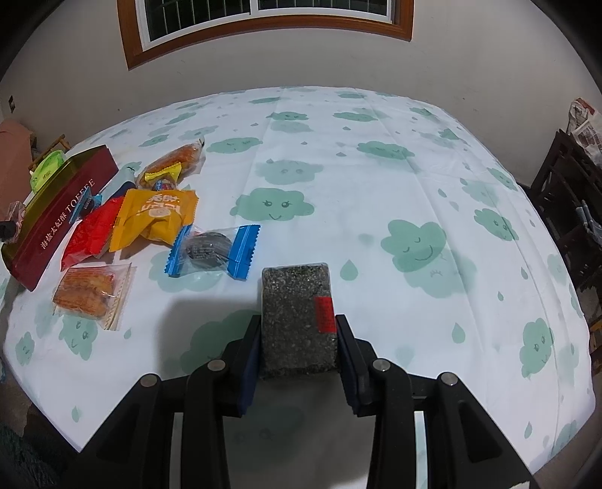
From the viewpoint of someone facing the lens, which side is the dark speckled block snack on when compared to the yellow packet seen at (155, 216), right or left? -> left
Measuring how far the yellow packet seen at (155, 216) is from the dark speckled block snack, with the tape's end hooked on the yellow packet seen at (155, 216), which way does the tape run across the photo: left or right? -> right
